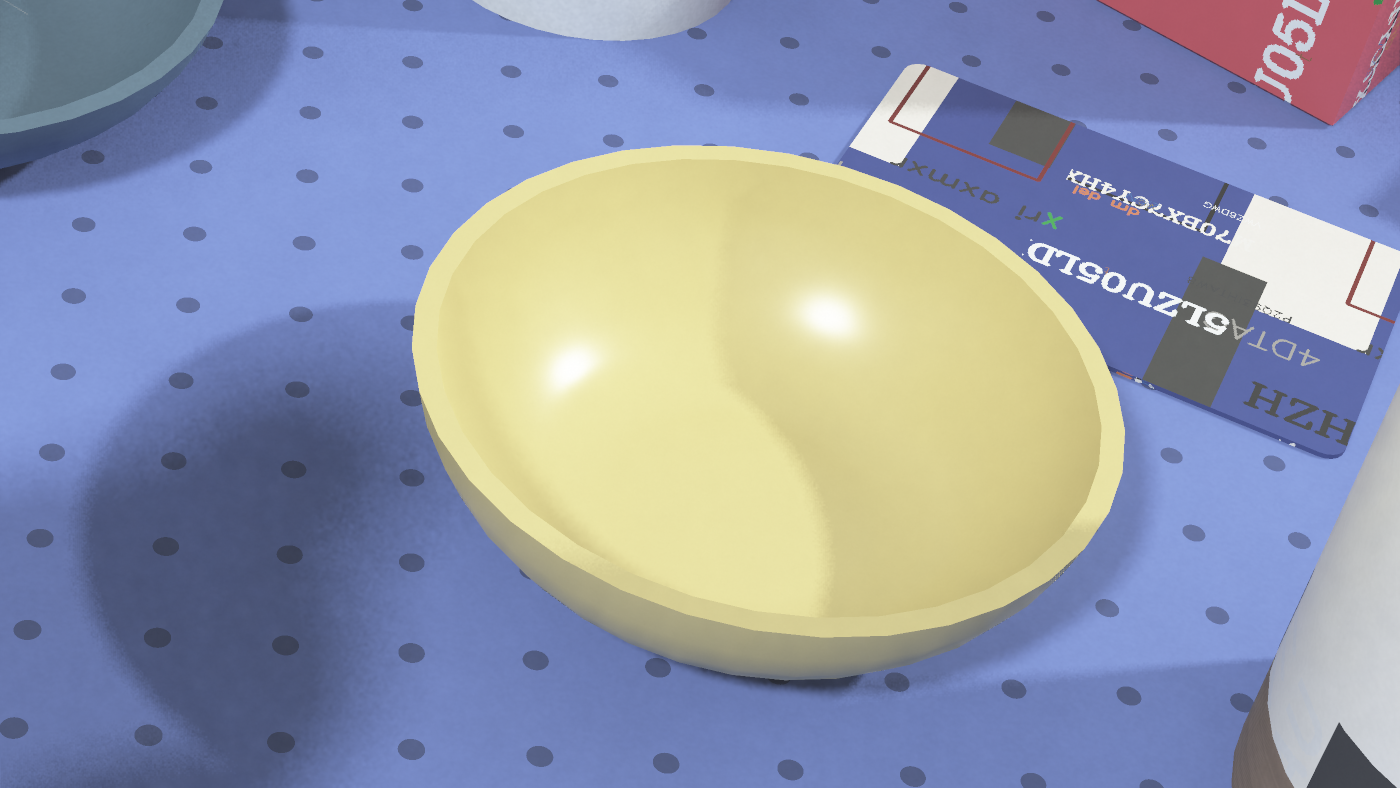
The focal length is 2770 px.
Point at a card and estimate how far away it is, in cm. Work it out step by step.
Pixel: (1155, 257)
Edge pixels: (846, 151), (1379, 361)
Size in pixels = sqrt((1379 - 846)^2 + (361 - 151)^2) = 573 px
Physical size ≈ 8.6 cm
Distance from the camera = focal length * physical size / size in pixels = 2770 * 8.6 / 573 = 41.6 cm
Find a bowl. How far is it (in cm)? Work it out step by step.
Pixel: (763, 409)
Edge pixels: (419, 295), (1096, 530)
Size in pixels = sqrt((1096 - 419)^2 + (530 - 295)^2) = 717 px
Physical size ≈ 8.8 cm
Distance from the camera = focal length * physical size / size in pixels = 2770 * 8.8 / 717 = 34.0 cm
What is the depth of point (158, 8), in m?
0.406
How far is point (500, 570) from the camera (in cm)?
34.9
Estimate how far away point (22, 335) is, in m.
0.365
